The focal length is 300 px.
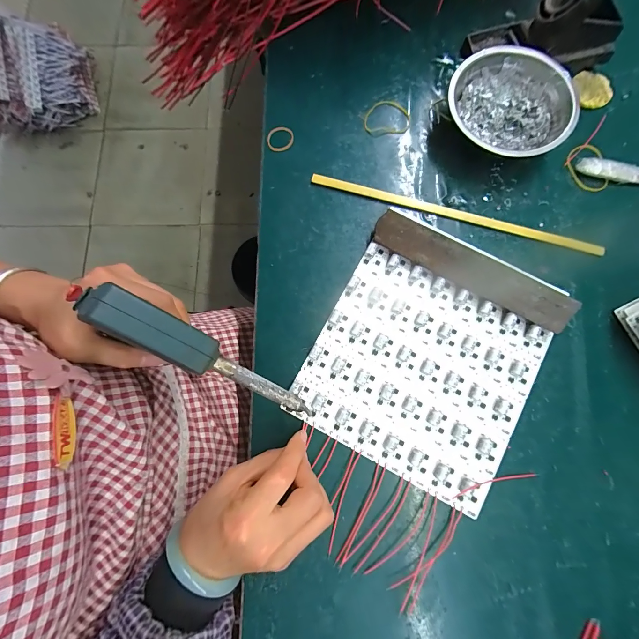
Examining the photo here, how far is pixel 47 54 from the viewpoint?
108.4 centimetres

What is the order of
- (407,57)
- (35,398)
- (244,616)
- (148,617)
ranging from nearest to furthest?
(35,398) < (148,617) < (244,616) < (407,57)

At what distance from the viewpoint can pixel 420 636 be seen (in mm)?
256

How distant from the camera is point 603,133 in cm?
34.4

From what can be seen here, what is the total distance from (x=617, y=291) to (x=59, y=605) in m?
0.503

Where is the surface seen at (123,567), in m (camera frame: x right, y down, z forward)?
(-0.161, 0.203, 0.249)

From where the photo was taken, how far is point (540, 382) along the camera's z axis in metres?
0.296

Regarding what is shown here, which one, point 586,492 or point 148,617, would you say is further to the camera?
point 586,492

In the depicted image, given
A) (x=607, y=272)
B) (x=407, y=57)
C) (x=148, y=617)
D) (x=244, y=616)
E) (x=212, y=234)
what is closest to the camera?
(x=148, y=617)

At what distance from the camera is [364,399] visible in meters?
0.291

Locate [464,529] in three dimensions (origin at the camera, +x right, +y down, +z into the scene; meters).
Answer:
(0.130, 0.189, 0.273)

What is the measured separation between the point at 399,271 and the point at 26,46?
1.621m

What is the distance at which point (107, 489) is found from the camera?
237 mm

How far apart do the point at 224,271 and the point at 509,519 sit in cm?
100.6

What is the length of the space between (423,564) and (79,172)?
1.535m

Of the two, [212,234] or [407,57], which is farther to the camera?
[212,234]

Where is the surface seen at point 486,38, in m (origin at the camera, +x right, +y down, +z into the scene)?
(0.200, -0.336, 0.362)

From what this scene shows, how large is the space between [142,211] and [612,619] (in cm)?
139.2

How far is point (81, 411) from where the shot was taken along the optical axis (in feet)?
0.684

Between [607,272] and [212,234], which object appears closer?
[607,272]

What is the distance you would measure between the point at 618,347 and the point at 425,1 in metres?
0.459

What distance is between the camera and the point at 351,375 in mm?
296

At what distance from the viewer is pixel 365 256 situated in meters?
0.316
